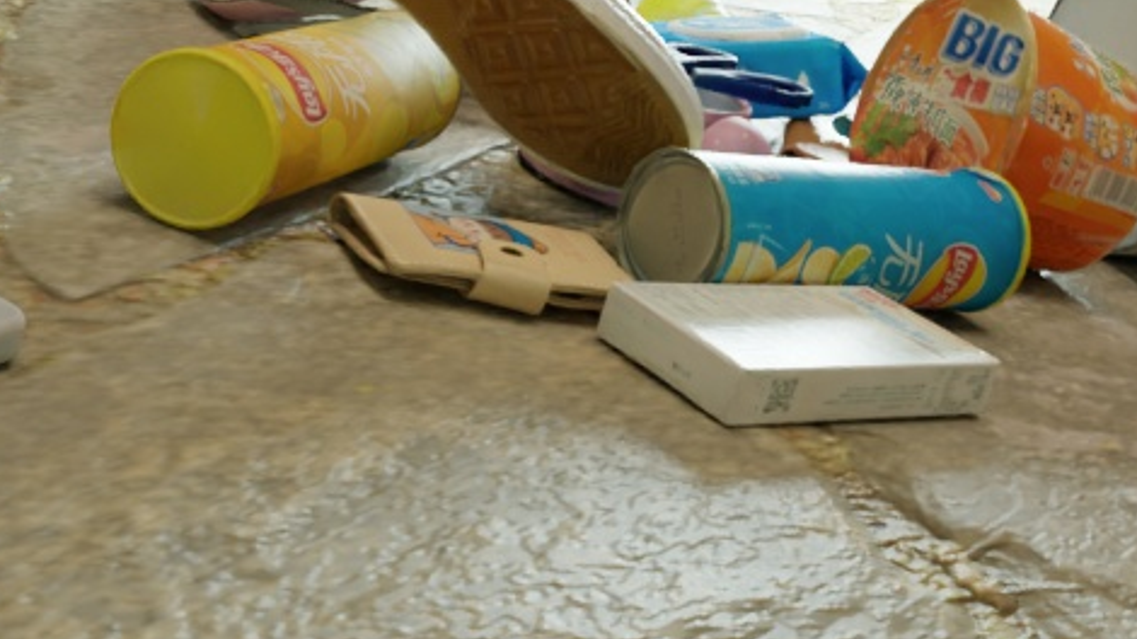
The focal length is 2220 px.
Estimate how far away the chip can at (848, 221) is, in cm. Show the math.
Opposite edges: (619, 216), (1030, 245)
Real size across the line of sight ≈ 18.9 cm
Size in the image = √((1030 - 619)² + (245 - 216)²) = 412 px
Distance from the camera = focal length × real size / size in the image = 2220 × 18.9 / 412 = 101.8 cm
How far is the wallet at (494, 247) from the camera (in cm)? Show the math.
Opposite edges: (333, 227), (627, 277)
Real size across the line of sight ≈ 12.3 cm
Size in the image = √((627 - 333)² + (277 - 227)²) = 298 px
Distance from the camera = focal length × real size / size in the image = 2220 × 12.3 / 298 = 91.6 cm
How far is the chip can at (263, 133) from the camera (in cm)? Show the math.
Opposite edges: (117, 171), (432, 40)
Real size across the line of sight ≈ 14.8 cm
Size in the image = √((432 - 117)² + (171 - 40)²) = 341 px
Distance from the camera = focal length × real size / size in the image = 2220 × 14.8 / 341 = 96.4 cm
